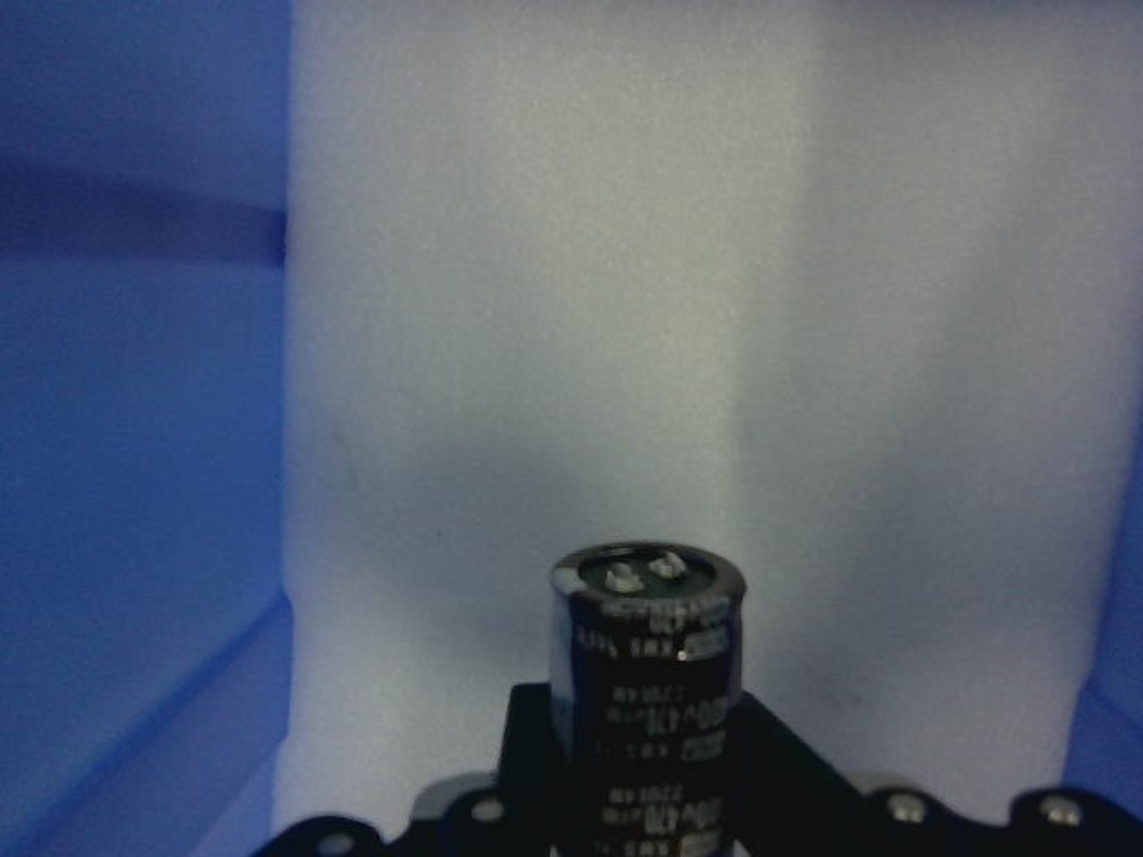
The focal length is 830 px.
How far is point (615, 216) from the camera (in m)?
0.194
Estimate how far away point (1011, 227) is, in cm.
18.9
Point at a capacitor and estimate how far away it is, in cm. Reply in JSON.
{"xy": [649, 611], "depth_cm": 11.6}
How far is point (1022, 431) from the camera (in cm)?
19.7
